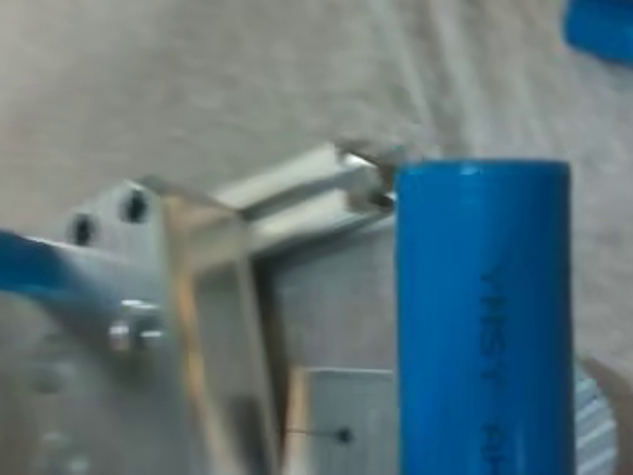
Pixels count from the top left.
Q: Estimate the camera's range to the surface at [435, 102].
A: Roughly 354 mm.
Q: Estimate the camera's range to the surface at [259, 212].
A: Roughly 361 mm.
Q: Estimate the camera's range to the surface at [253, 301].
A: Roughly 358 mm.
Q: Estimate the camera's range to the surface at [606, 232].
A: Roughly 313 mm.
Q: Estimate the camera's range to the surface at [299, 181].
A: Roughly 353 mm.
